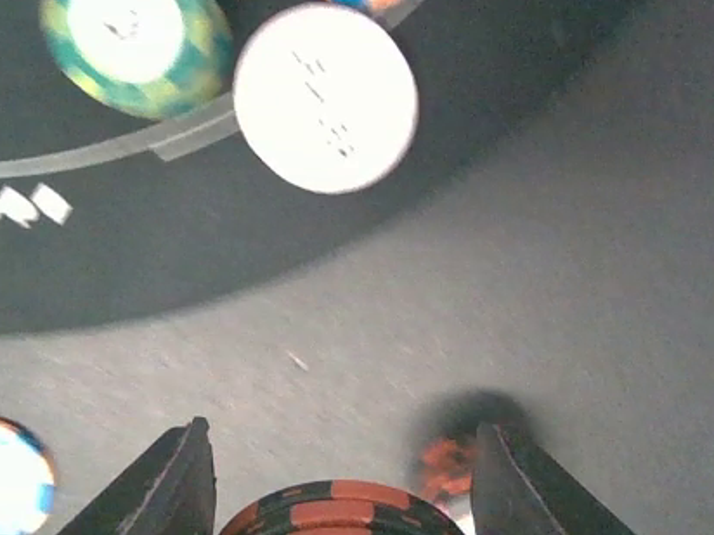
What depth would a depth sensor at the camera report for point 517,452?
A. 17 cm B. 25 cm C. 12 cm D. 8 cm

D

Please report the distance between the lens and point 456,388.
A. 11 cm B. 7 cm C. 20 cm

C

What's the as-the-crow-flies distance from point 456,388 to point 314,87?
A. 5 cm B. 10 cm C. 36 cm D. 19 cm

B

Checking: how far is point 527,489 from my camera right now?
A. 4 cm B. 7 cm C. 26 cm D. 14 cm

B

